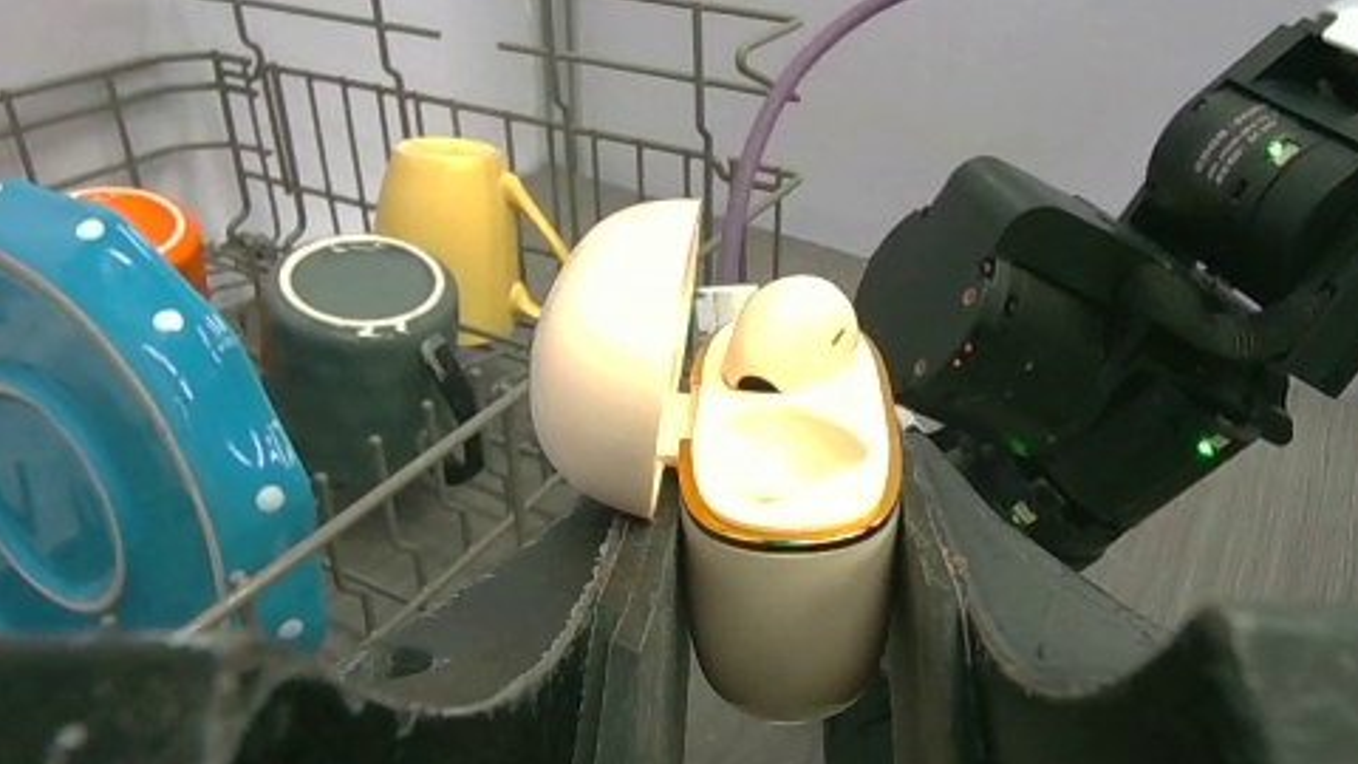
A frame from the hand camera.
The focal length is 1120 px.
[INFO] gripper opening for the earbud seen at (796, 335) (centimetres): 1.3
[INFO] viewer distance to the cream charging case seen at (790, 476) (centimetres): 10.7
